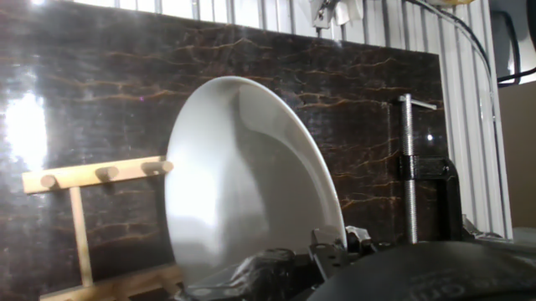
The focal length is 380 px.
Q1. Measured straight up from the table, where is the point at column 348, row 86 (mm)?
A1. 0 mm

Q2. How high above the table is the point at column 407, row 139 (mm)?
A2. 18 mm

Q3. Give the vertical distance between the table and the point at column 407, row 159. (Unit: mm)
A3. 20 mm

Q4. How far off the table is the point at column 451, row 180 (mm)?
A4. 19 mm

